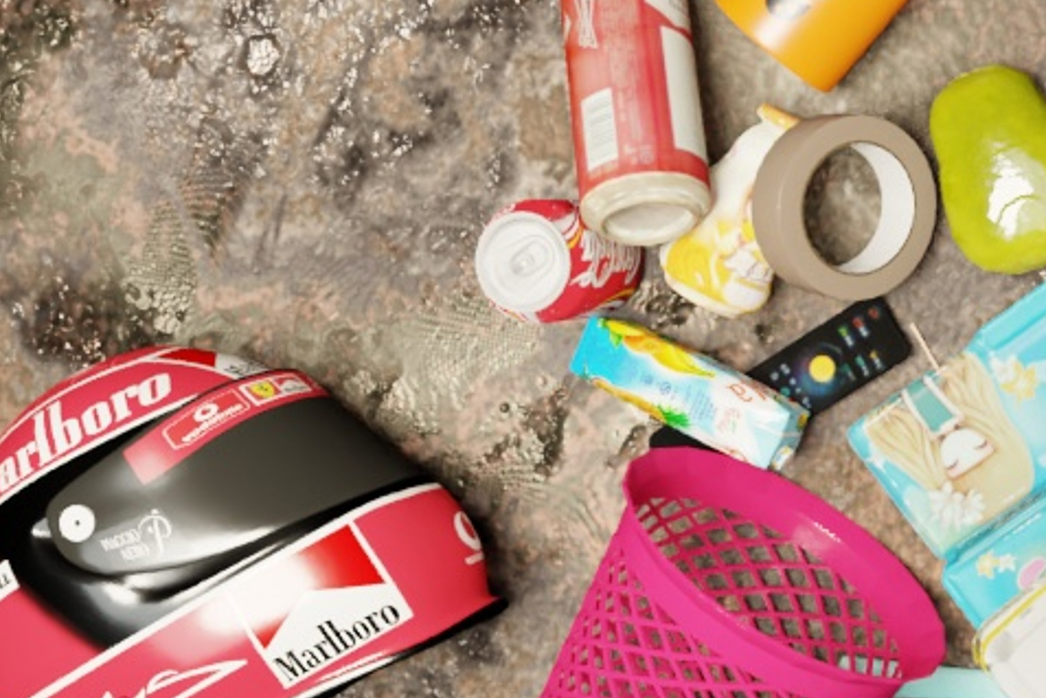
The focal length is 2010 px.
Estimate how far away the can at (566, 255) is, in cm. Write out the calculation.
Endpoints: (474, 261), (643, 261)
True size ≈ 8.9 cm
Size in the image = 643 - 474 = 169 px
Distance from the camera = focal length · true size / size in the image = 2010 · 8.9 / 169 = 105.9 cm
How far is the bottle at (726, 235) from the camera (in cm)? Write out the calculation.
Endpoints: (798, 120), (687, 301)
True size ≈ 11.1 cm
Size in the image = √((798 - 687)² + (301 - 120)²) = 212 px
Distance from the camera = focal length · true size / size in the image = 2010 · 11.1 / 212 = 105.2 cm
